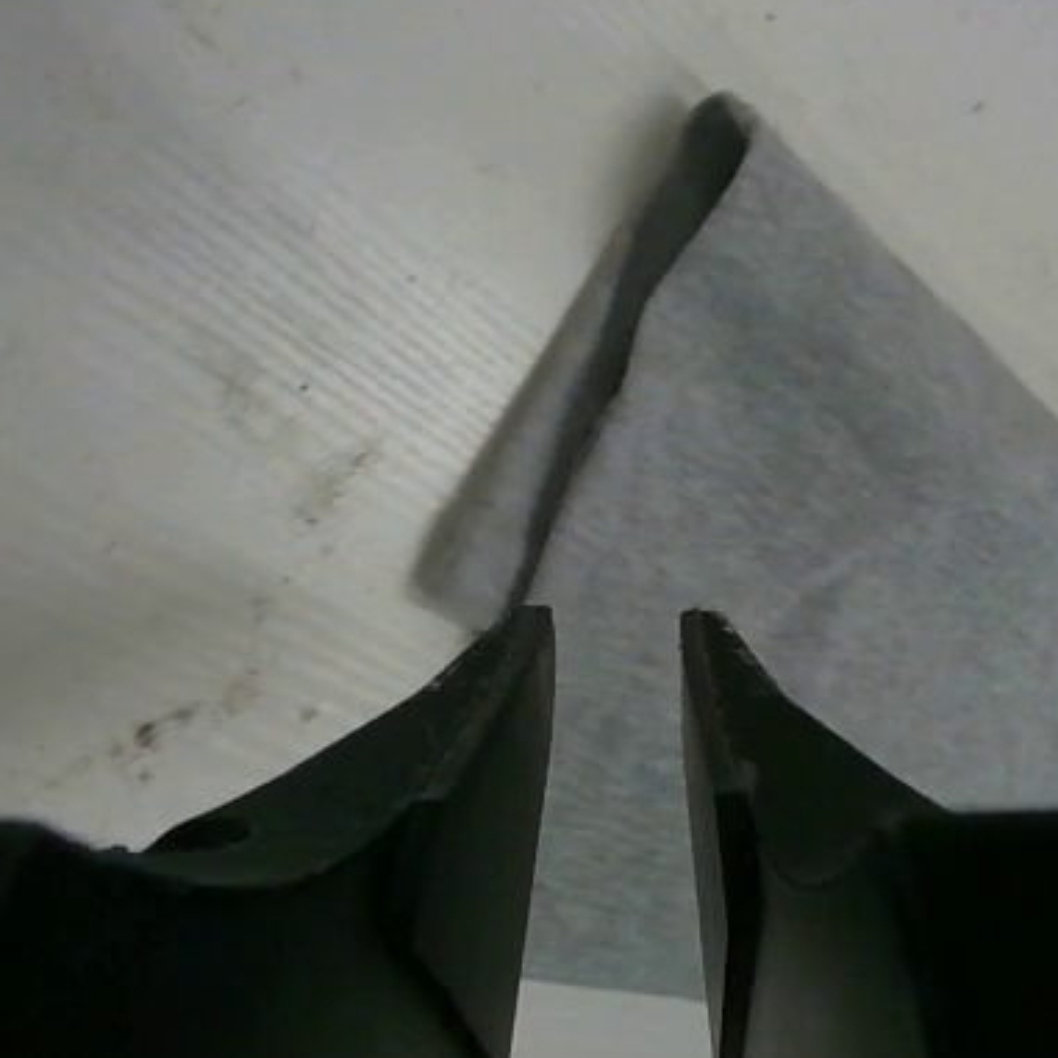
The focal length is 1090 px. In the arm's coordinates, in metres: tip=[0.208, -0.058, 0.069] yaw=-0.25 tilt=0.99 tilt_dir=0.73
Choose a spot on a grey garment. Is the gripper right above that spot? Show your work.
Grey garment: pixel (762, 429)
Spot straight below the gripper: (401, 575)
Error right in the image ≈ 0.091 m
Error up in the image ≈ 0.023 m
Image right, in the arm's axes = (cos(yaw), sin(yaw)) = (cos(-0.25), sin(-0.25)) = (0.969, -0.247)
Image up, in the arm's axes = (-sin(yaw), cos(yaw)) = (0.247, 0.969)
Move = error right × image right + error up × image up = 0.091 × (0.969, -0.247) + 0.023 × (0.247, 0.969) = (0.094, 0.000) m
New position = tip + move = (0.208, -0.058) + (0.094, 0.000) = (0.302, -0.058) m
Distance to move = √(0.094² + 0.000²) = 0.094 m
Lined up (within 0.02 m)? 0.094 ≥ 0.02, so no
